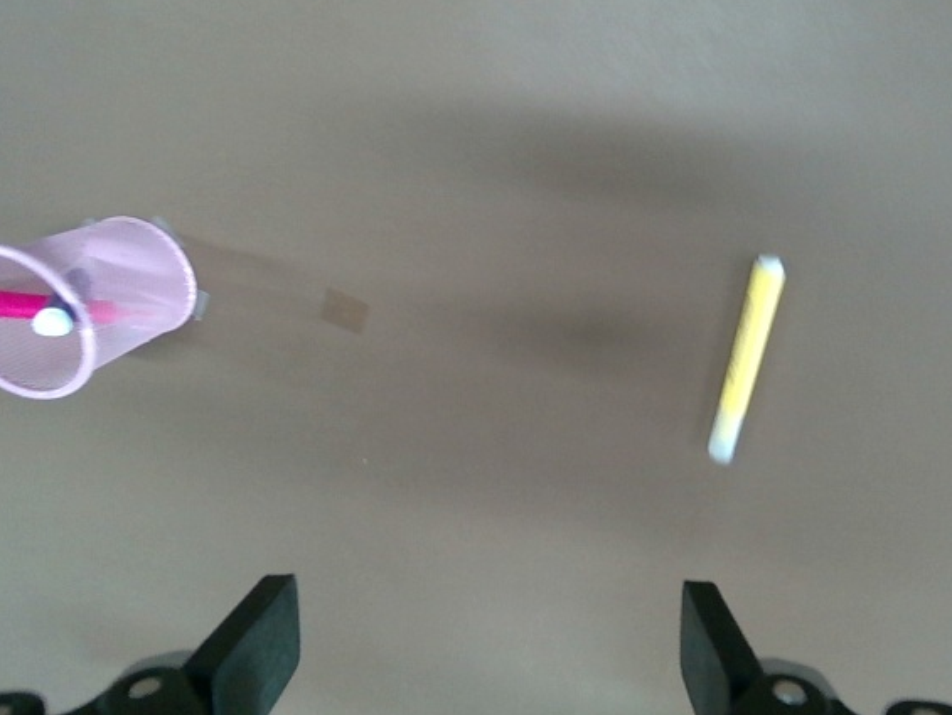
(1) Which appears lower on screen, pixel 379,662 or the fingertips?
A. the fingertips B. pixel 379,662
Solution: B
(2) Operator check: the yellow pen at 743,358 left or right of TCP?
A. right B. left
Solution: A
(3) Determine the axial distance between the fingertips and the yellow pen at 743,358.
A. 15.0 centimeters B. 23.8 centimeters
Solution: B
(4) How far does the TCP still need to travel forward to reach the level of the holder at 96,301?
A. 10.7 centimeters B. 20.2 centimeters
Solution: B
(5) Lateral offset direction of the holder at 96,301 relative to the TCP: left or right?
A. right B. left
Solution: B
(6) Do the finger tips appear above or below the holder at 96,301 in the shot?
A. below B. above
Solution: A
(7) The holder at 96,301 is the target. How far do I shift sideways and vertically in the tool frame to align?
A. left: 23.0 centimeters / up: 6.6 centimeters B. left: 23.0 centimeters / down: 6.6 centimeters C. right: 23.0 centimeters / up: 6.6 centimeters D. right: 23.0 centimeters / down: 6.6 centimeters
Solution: A
